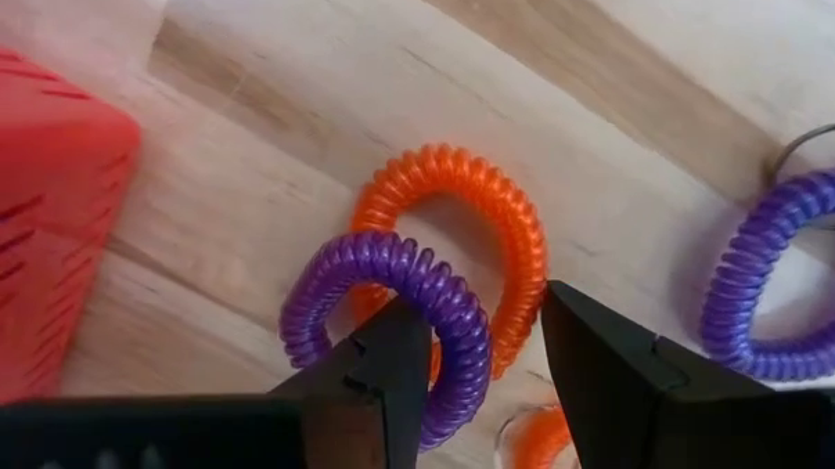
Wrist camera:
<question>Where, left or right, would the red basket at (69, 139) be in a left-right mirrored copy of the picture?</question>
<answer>right</answer>
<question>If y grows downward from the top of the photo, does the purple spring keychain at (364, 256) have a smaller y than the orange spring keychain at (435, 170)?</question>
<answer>no</answer>
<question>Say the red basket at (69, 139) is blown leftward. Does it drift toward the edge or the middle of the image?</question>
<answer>the edge</answer>
